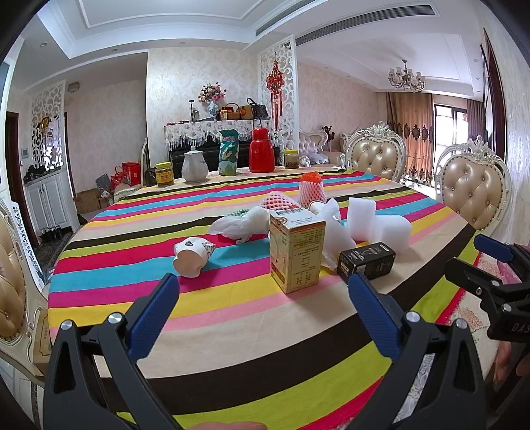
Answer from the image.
What distance is the green vase from the camera at?

I'd say 975 mm.

What distance is the white teapot from the camera at?

I'd say 856 mm.

What distance is the tipped paper cup from the camera at?

I'd say 273 mm.

What distance is the striped cloth from the camera at?

I'd say 198 mm.

What distance is the red thermos from the camera at?

I'd say 1028 mm.

What distance is the yellow carton from the camera at?

I'd say 232 mm.

how wide the yellow carton is?

69 mm

What distance separates the black box from the camera?

Somewhere near 247 mm.

